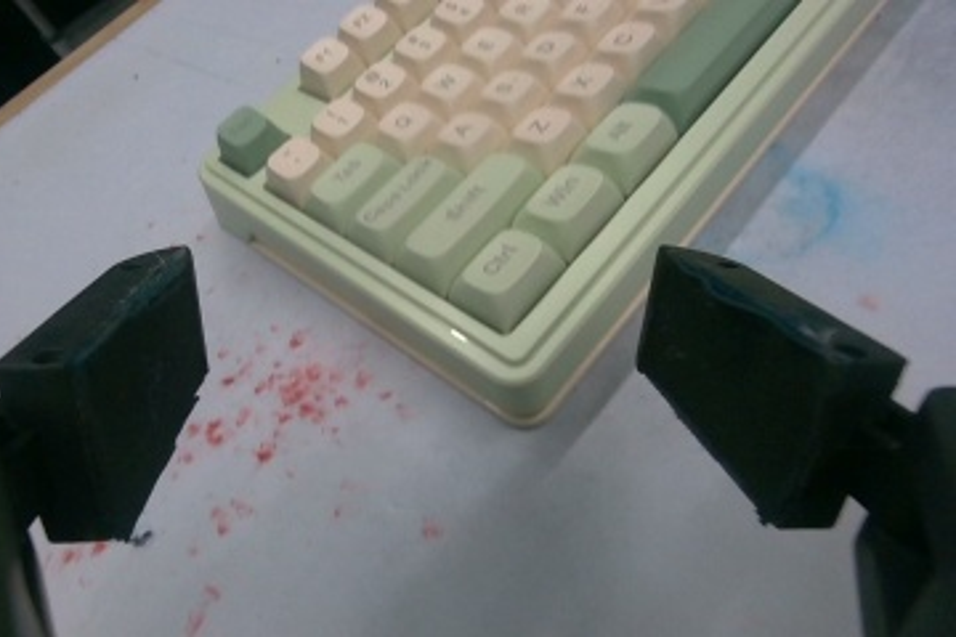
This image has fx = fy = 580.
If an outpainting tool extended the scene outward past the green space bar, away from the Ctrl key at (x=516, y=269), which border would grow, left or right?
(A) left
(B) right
(B)
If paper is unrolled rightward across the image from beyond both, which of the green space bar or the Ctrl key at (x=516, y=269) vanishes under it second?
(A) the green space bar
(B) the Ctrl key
(A)
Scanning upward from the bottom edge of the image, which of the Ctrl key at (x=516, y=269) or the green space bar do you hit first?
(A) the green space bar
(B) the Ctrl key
(B)
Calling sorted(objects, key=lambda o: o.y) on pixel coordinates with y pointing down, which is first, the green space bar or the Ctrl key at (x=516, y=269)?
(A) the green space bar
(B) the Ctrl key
(A)
